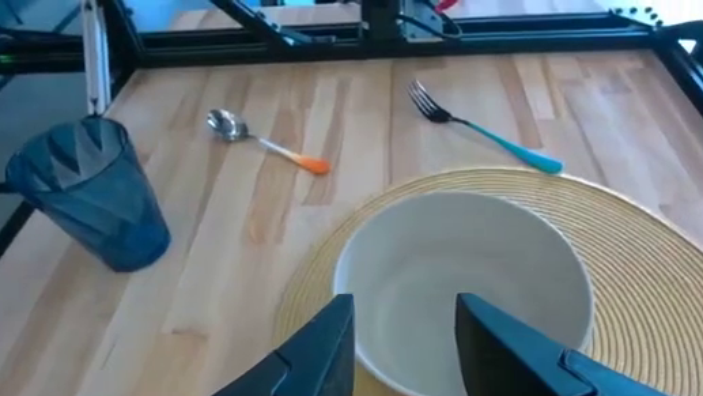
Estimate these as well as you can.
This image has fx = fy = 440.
Measured at the fingertips, my distance to the white bowl @ (449, 244) is 26.2 centimetres.
